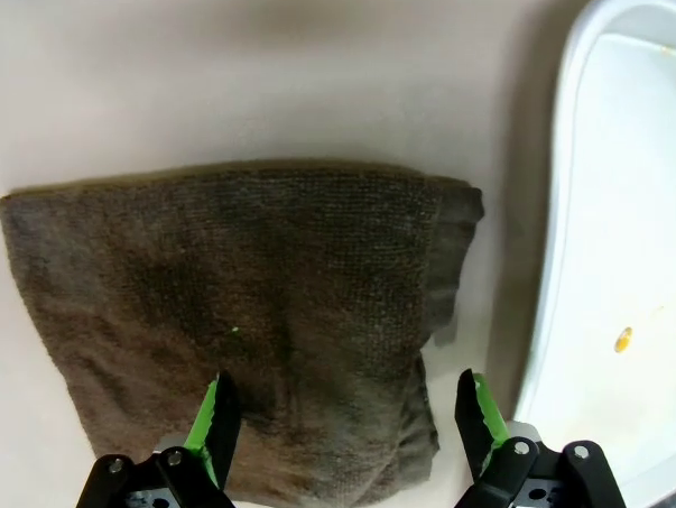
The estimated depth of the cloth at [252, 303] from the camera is 13 centimeters.
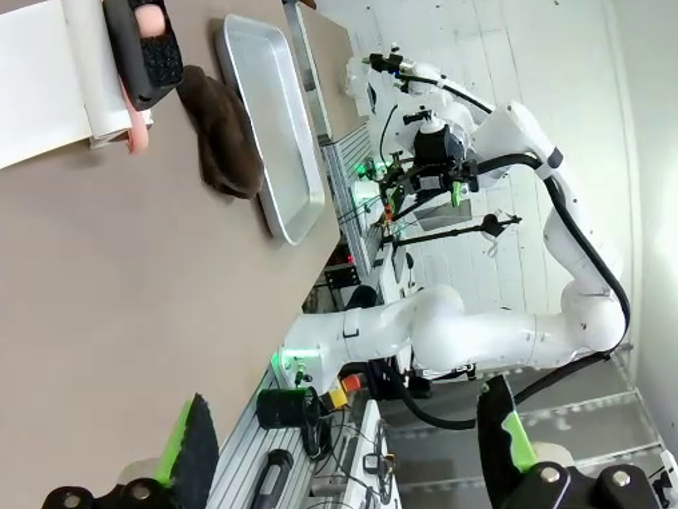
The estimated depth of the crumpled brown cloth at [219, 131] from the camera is 56 centimeters.
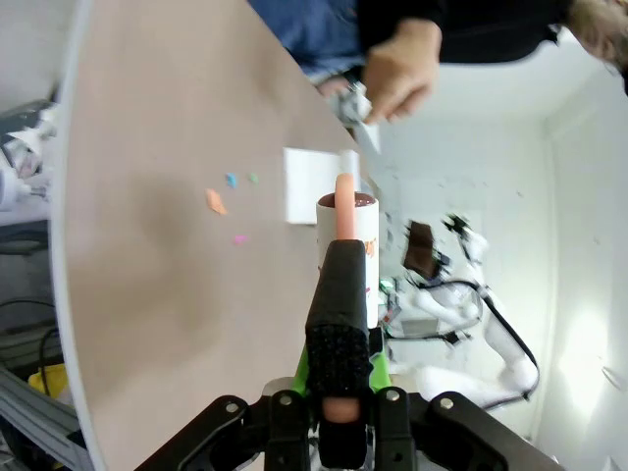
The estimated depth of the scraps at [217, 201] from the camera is 32 centimeters.
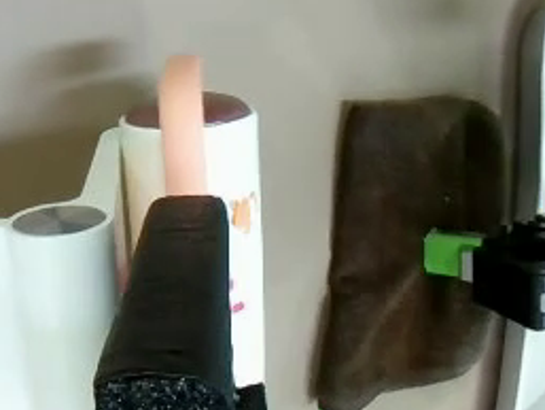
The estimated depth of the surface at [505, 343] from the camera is 55 centimeters.
